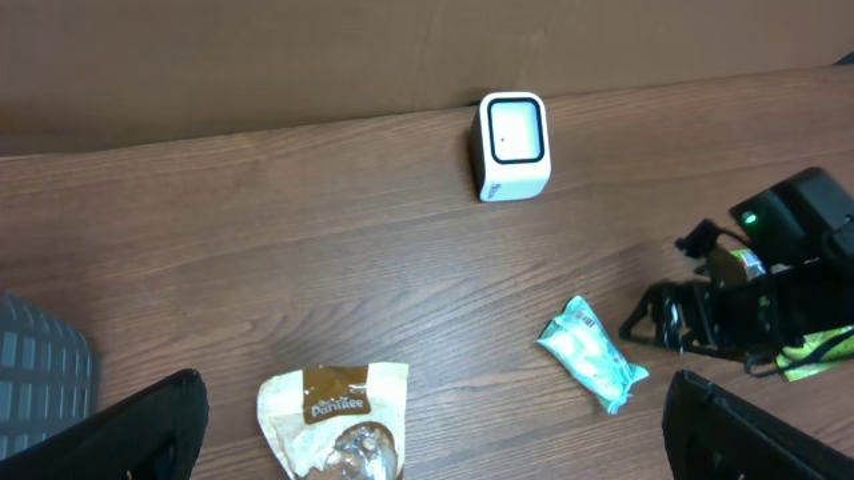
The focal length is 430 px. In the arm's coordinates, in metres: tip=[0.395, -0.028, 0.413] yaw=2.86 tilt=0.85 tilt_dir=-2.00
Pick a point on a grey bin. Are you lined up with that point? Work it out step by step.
Grey bin: pixel (47, 374)
Where the gripper would land if lowered straight down: (366, 410)
Offset right in the image ~ -0.268 m
Offset up in the image ~ 0.023 m
Image right, in the arm's axes = (cos(yaw), sin(yaw)) = (cos(2.86), sin(2.86)) = (-0.961, 0.278)
Image up, in the arm's axes = (-sin(yaw), cos(yaw)) = (-0.278, -0.961)
Move = offset right * image right + offset up * image up = -0.268 * (-0.961, 0.278) + 0.023 * (-0.278, -0.961) = (0.251, -0.097) m
Target = tip + move = (0.395, -0.028) + (0.251, -0.097) = (0.646, -0.125) m
Length of the move = sqrt(0.251**2 + (-0.097)**2) = 0.269 m
Lined up (within 0.02 m)? 0.269 >= 0.02, so no
